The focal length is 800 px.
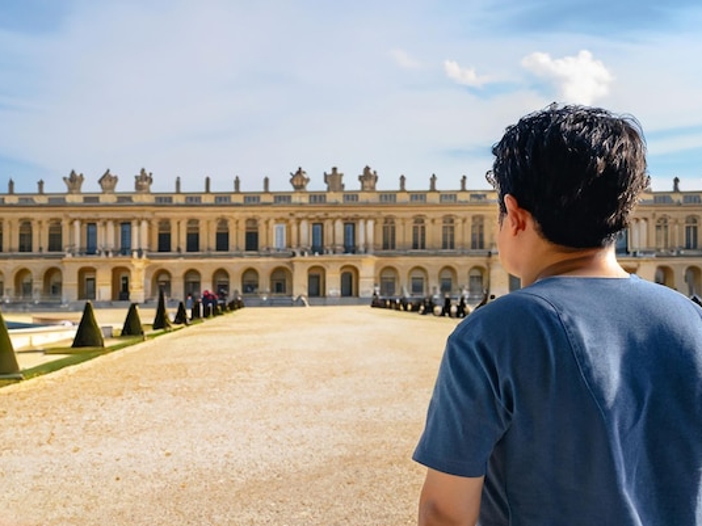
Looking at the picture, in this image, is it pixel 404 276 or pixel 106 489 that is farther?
pixel 404 276

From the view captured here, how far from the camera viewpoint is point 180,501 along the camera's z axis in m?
5.38

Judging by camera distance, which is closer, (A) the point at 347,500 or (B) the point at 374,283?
(A) the point at 347,500

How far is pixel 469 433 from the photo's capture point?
1533mm

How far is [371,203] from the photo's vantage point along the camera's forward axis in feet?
200

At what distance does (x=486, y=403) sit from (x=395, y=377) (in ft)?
33.6

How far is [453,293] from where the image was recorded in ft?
198

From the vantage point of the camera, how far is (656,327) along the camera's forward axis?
1.62 metres

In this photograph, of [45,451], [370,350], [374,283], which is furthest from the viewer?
[374,283]

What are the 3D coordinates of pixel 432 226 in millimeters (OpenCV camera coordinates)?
(6292, -2840, 61673)

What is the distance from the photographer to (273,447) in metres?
7.03

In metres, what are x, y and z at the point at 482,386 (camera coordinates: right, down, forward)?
(0.25, 0.24, 1.52)

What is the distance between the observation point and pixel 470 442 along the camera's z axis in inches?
60.5

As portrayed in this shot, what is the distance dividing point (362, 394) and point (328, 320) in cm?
1889

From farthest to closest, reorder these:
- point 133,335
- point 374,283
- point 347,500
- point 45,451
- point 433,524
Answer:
point 374,283 > point 133,335 > point 45,451 > point 347,500 > point 433,524

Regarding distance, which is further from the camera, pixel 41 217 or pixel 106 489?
pixel 41 217

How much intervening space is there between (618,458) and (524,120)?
29.3 inches

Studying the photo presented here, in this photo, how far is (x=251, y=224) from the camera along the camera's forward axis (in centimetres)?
6175

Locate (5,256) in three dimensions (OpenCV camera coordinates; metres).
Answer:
(-25.70, -0.49, 60.03)

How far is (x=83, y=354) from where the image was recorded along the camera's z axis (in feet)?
52.0

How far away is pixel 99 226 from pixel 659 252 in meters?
42.4

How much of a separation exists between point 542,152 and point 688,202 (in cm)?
6485

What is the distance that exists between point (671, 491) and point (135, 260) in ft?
195
